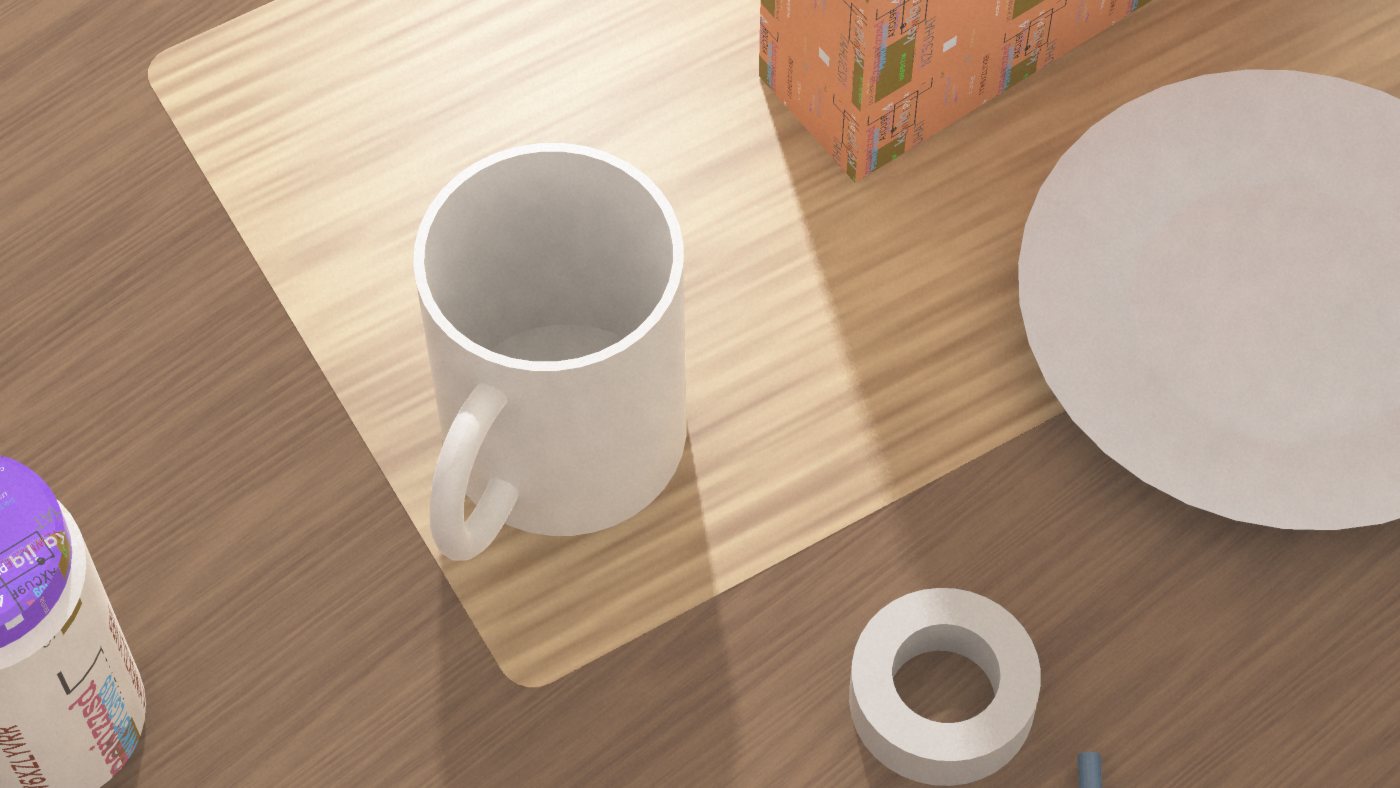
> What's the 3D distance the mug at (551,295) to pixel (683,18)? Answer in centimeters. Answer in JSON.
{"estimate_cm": 13.4}
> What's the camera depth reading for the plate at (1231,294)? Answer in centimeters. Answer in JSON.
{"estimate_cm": 94.0}
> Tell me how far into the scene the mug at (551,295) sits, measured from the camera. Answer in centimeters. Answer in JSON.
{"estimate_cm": 91.9}
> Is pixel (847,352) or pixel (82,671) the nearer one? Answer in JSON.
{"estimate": "pixel (82,671)"}
